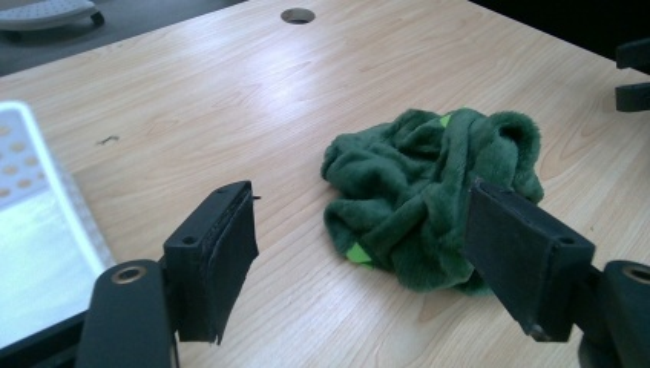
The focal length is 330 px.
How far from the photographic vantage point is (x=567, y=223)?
26.6 cm

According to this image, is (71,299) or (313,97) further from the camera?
(313,97)

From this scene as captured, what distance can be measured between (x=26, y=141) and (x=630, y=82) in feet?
2.00

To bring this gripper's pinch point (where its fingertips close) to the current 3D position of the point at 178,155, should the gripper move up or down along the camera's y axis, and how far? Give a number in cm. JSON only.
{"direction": "up", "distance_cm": 3.2}

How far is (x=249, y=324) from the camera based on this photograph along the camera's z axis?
212 millimetres

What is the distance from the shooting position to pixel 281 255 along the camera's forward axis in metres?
0.24

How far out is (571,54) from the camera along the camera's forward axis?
43.1cm

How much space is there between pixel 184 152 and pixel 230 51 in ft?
0.57

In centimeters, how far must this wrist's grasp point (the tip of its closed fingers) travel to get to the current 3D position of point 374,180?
12.6

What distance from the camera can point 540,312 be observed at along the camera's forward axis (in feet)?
0.23

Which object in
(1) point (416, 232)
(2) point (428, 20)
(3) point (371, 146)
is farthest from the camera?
(2) point (428, 20)

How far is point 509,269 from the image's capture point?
0.08 metres

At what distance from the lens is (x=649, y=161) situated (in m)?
0.31

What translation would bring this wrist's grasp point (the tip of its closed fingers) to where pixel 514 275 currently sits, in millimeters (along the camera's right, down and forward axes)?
(34, 15, -35)

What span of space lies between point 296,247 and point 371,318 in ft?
0.24

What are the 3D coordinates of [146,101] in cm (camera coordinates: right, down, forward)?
(-18.5, -8.5, 34.4)

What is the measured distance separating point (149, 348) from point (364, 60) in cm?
40.4

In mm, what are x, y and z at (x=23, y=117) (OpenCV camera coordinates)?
(-201, -44, 221)

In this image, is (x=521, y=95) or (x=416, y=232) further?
(x=521, y=95)

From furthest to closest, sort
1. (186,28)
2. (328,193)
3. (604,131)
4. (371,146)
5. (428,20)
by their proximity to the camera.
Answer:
(428,20) > (186,28) > (604,131) > (328,193) > (371,146)

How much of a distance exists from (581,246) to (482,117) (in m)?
0.15

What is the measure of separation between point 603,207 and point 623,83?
21.7 cm

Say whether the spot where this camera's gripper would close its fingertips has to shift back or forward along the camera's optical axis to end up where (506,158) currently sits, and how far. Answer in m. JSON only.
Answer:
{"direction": "forward", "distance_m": 0.062}

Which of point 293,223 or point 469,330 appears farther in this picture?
point 293,223

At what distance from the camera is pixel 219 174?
0.29 m

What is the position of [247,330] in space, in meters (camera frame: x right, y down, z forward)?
(-0.048, 0.093, 0.209)

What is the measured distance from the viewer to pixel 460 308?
8.70 inches
